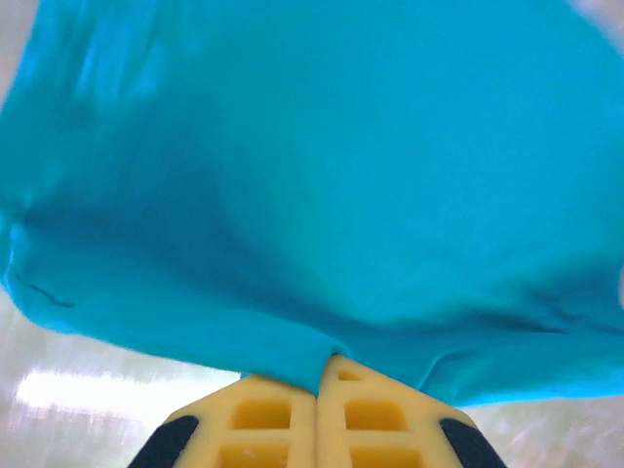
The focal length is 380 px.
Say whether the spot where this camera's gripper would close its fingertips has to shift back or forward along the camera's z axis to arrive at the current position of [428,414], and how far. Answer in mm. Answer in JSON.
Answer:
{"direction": "back", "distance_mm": 30}

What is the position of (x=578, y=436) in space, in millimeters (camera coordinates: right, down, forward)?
(303, 230, 432)

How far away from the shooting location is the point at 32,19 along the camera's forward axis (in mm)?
189

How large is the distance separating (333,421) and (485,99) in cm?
32.5

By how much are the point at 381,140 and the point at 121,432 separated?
0.25m

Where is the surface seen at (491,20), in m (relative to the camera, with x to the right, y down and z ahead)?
(0.147, -0.174, 0.310)

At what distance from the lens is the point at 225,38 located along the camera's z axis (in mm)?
232

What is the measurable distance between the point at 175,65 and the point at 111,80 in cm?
3.7

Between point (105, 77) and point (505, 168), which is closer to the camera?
point (105, 77)

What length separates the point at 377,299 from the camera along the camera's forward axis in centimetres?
28.6

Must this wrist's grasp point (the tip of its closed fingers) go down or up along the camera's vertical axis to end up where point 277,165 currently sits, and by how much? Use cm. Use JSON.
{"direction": "up", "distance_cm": 7.5}

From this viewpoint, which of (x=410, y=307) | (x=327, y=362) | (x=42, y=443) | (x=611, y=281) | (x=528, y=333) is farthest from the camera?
(x=611, y=281)

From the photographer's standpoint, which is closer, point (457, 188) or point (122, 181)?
point (122, 181)

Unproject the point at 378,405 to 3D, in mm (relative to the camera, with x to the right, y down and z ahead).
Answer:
(12, 32, 71)

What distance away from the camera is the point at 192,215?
0.24 metres

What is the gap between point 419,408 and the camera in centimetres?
6.7

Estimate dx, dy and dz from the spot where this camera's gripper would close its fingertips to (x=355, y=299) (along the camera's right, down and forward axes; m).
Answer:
(0.031, 0.018, 0.185)

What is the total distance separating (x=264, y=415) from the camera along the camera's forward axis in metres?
0.07

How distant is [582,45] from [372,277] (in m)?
0.31

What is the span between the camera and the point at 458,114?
30.8 centimetres

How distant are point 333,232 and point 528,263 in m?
0.20

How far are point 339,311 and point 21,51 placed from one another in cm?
23.7

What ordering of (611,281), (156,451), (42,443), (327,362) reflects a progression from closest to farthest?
(156,451)
(327,362)
(42,443)
(611,281)

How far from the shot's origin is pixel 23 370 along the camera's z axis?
0.20 meters

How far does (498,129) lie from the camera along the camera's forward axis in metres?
0.33

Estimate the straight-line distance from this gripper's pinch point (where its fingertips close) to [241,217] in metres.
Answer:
0.16

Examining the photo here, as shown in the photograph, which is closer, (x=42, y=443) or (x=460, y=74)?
(x=42, y=443)
